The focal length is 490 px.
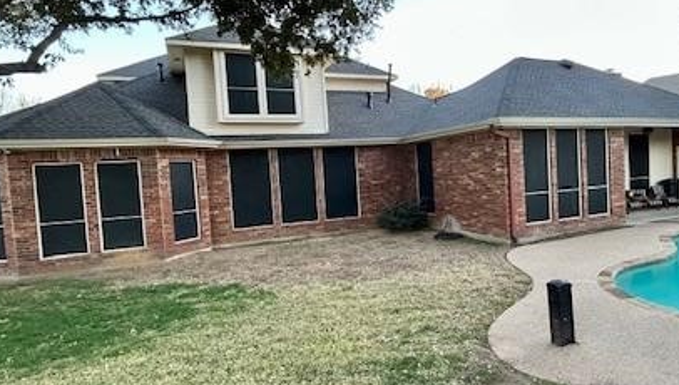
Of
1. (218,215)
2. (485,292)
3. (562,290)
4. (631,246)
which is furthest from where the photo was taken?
(218,215)

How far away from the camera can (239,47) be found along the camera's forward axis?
1399cm

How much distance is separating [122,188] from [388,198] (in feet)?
24.3

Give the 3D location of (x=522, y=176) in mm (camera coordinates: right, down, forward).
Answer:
(4285, -369, 11032)

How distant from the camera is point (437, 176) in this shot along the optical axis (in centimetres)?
1369

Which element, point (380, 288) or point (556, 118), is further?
point (556, 118)

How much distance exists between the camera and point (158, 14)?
8.62m

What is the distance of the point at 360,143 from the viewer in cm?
1500

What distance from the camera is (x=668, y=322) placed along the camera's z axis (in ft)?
17.6

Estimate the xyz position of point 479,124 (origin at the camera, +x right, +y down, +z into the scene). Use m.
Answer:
(3.24, -1.57, 10.98)

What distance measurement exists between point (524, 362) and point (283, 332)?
111 inches

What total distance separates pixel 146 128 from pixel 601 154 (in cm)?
1106

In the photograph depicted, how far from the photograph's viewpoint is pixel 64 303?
8.87m

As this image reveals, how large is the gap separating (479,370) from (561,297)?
120 cm

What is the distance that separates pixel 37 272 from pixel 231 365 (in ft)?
27.2

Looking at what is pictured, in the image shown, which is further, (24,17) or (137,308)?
(24,17)

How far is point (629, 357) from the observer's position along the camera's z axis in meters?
4.54

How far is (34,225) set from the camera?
11.6m

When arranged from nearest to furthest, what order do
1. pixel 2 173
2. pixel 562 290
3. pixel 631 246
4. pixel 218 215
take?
pixel 562 290, pixel 631 246, pixel 2 173, pixel 218 215

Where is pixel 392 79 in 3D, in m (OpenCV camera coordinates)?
(2.06, -4.33, 18.49)

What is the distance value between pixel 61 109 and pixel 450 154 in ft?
30.8

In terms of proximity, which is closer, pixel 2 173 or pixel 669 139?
pixel 2 173

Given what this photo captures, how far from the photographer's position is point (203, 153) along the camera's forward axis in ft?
44.5
